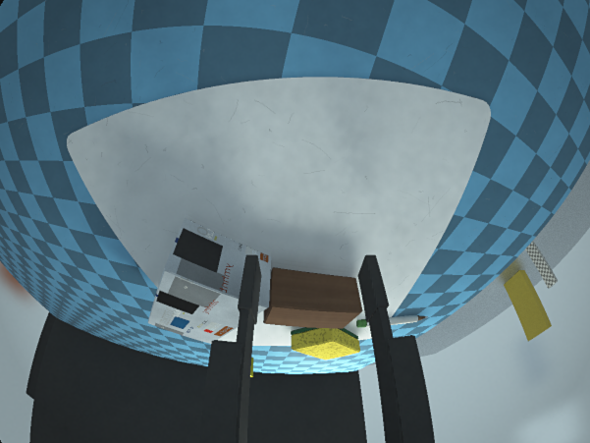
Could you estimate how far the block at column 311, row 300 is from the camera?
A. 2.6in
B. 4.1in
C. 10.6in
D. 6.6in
D.
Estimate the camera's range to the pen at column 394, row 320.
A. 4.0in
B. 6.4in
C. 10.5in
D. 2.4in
C.
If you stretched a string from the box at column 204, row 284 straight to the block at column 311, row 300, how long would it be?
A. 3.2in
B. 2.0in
A.
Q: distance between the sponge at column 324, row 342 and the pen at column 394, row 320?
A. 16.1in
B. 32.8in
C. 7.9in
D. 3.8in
D.
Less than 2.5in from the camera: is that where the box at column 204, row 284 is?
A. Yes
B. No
B.
